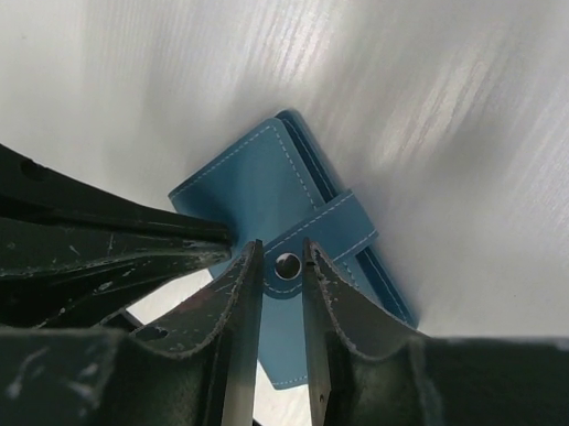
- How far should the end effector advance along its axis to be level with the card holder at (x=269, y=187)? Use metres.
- 0.033 metres
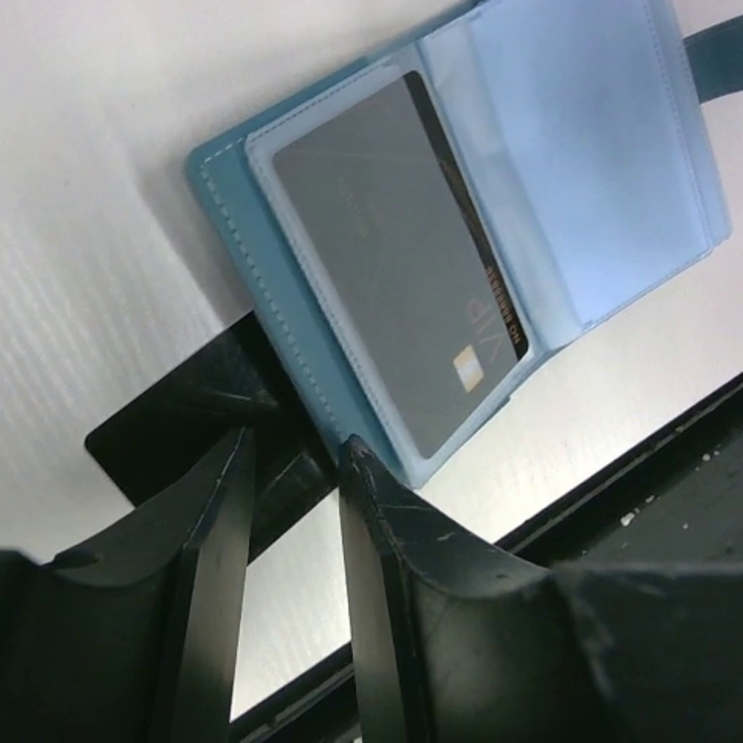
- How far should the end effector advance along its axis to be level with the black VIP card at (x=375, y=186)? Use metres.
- 0.048 metres
